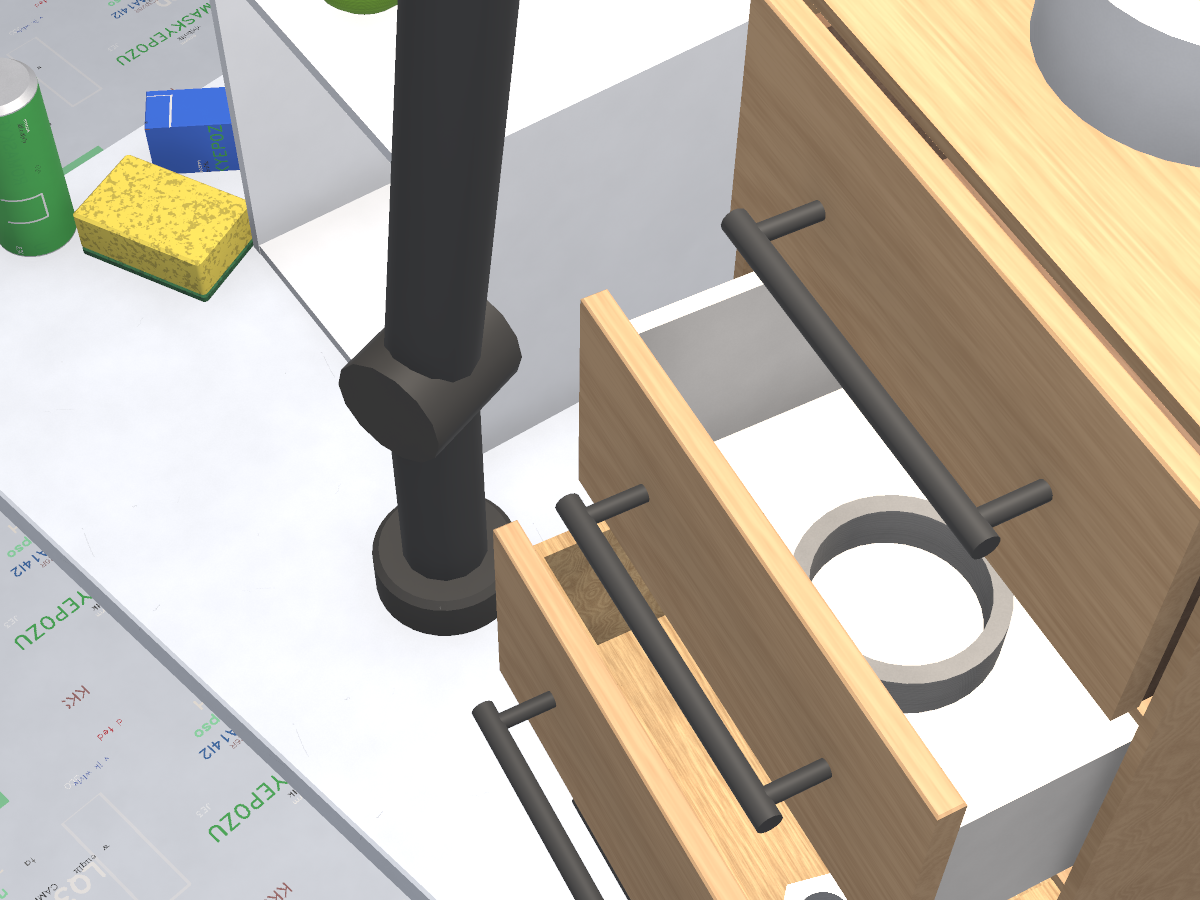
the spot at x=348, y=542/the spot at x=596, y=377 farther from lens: the spot at x=348, y=542
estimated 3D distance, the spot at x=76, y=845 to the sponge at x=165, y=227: 0.73 metres
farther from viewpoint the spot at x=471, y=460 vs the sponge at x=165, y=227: the sponge at x=165, y=227
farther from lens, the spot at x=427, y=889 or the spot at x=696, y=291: the spot at x=696, y=291
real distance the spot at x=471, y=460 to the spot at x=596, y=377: 0.26 metres
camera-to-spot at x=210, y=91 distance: 1.36 metres
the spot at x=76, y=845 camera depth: 1.80 metres
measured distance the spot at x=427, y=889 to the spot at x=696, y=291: 0.41 metres
